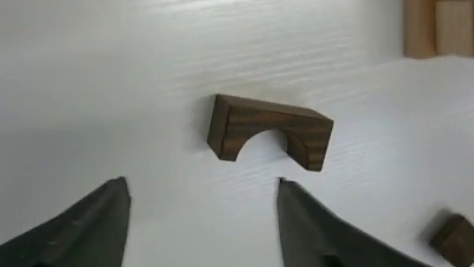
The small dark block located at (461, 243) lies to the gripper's right.
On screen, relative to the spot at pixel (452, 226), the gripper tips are higher.
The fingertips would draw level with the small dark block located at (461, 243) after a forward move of 6 cm.
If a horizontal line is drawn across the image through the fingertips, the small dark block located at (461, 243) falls below it.
